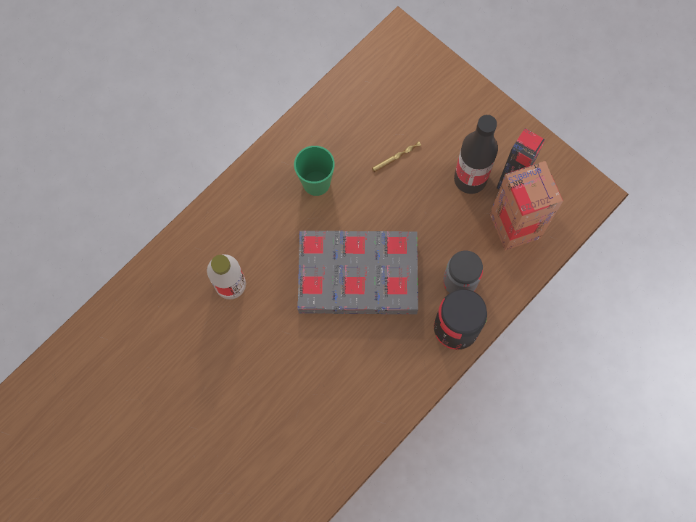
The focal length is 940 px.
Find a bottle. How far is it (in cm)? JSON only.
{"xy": [477, 156], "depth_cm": 153.7}
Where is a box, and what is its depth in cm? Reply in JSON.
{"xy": [523, 153], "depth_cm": 151.1}
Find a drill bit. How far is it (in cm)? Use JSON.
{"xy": [394, 157], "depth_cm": 169.5}
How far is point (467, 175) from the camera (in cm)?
160.6
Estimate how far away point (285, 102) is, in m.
2.420
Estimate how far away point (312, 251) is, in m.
1.620
